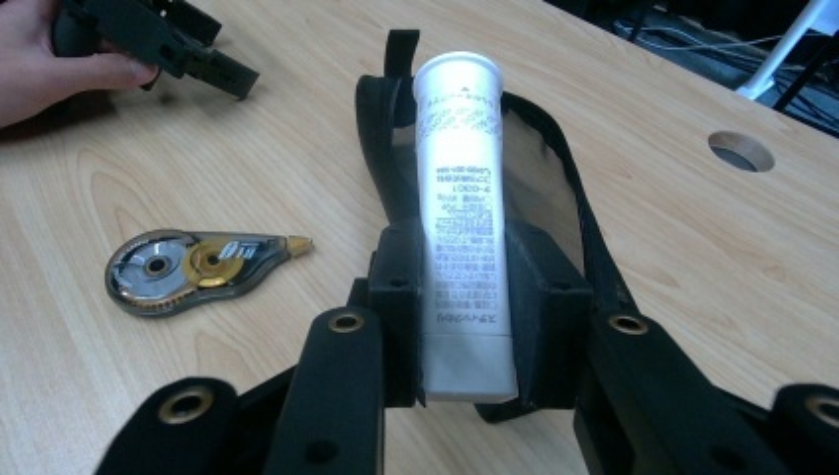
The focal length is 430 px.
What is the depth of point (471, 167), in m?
0.114
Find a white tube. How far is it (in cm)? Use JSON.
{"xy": [458, 179], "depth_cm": 11.2}
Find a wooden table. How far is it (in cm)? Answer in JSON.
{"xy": [693, 258], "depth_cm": 26.8}
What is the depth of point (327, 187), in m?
0.284
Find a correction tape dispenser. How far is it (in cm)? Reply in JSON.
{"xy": [186, 268], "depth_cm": 22.1}
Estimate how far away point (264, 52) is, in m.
0.381
